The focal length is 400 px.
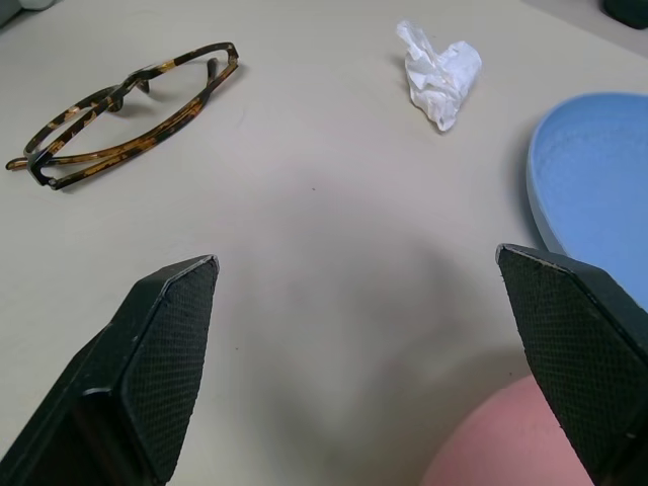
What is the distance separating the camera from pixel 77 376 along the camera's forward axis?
5.8 centimetres

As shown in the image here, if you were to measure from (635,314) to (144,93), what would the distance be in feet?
0.81

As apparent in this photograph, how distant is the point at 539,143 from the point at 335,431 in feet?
0.64

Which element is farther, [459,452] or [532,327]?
[459,452]

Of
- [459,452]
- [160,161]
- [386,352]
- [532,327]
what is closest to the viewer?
[532,327]

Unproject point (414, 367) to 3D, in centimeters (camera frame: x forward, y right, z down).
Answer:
(15.8, 3.8, 4.9)

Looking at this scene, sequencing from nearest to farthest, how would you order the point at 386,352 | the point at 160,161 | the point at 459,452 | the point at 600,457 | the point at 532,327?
the point at 600,457 < the point at 532,327 < the point at 459,452 < the point at 386,352 < the point at 160,161

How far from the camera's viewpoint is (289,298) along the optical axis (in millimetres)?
166

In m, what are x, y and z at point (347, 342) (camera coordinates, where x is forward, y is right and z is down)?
(0.160, 0.012, 0.040)

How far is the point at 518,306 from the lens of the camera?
0.301 ft

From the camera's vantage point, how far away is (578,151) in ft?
0.78

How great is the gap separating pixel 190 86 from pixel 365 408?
20.5 cm

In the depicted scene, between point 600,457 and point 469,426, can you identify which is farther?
point 469,426

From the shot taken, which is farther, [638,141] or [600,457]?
[638,141]

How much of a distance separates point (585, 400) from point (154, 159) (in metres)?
0.20

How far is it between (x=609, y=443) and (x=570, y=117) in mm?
238

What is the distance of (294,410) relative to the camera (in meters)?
0.14

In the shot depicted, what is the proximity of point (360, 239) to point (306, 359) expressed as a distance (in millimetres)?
66

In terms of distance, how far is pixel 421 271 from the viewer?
18.4 cm

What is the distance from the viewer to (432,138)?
241mm

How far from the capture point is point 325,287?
0.17 m

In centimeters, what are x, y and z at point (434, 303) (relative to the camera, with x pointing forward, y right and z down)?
(17.4, 5.1, 2.7)

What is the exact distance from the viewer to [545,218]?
7.30 inches
